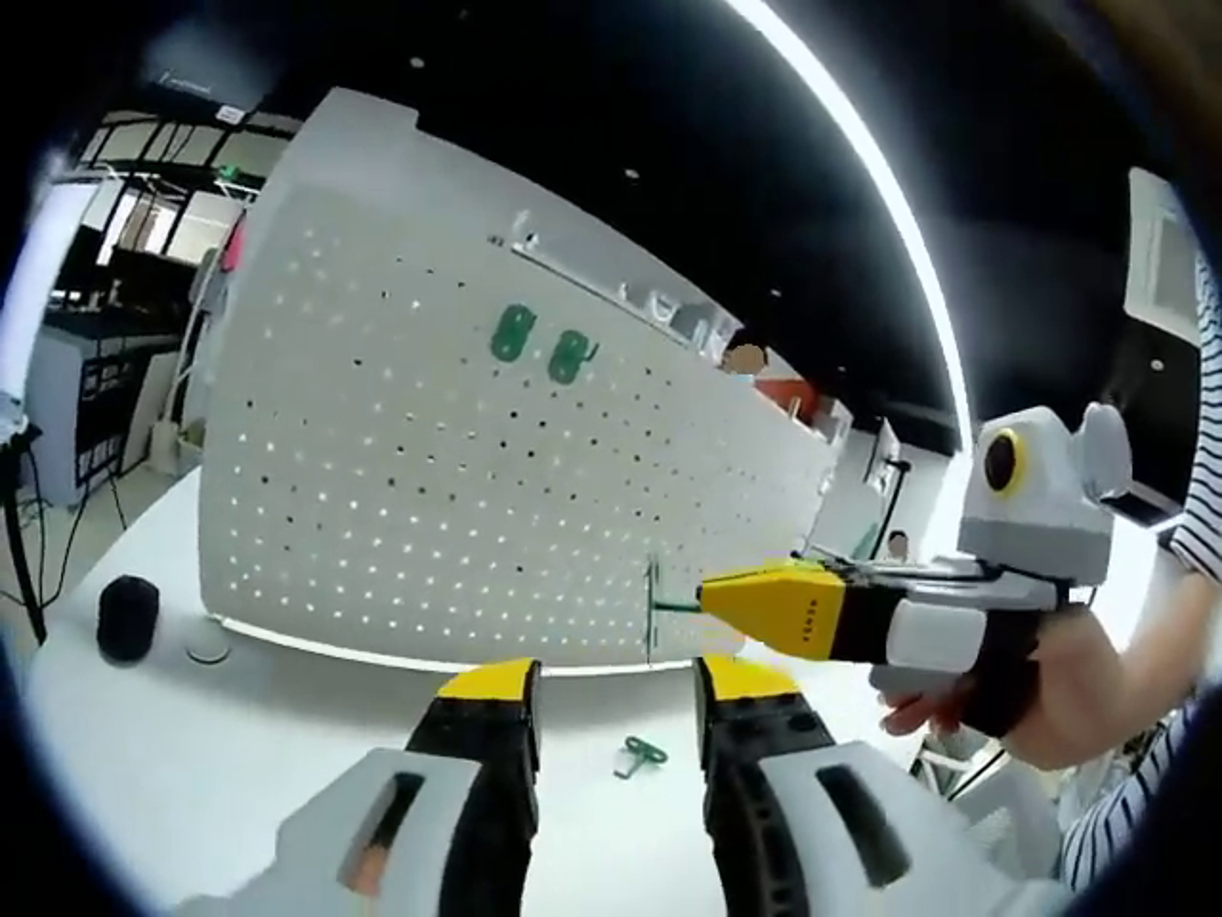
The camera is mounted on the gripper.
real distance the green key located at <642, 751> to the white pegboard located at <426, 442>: 33.0 centimetres
